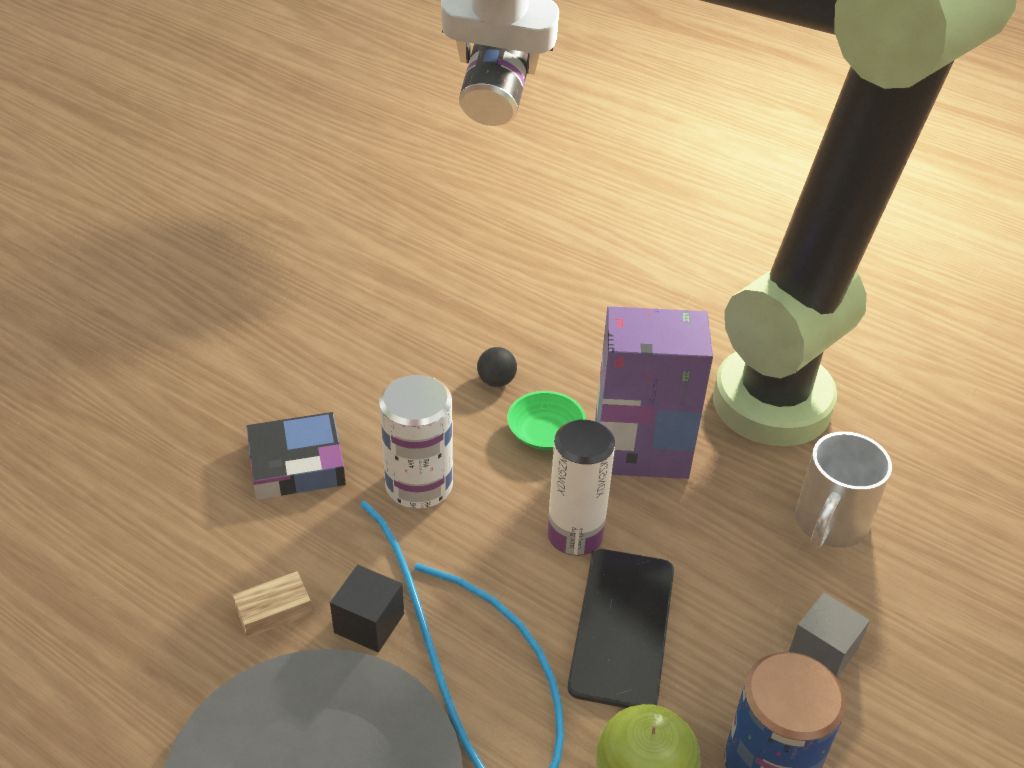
How far does the spot at 822,620 sit from the can at 417,441? -> About 0.384 meters.
If you stretched a string from the phone at 622,630 straight to the box at 654,388, how long would it be? -> About 0.222 meters.
How distant is the spot at 775,431 from the spot at 461,682? -> About 0.416 meters.
Depth comparison between the box at 654,388 and the spot at 863,325: which is farther? -> The spot at 863,325.
If you measured straight from the spot at 176,413 to the spot at 863,325 with a ruler, what would you get? -> About 0.768 meters.
Which one is less deep in the scene, the spot at 857,421 or the phone at 622,630? -> The phone at 622,630.
Is the can at 417,441 less than 1.5 meters out from the lens? -> Yep.
Is the spot at 822,620 further back in the scene than the spot at 176,413? -> Nope.
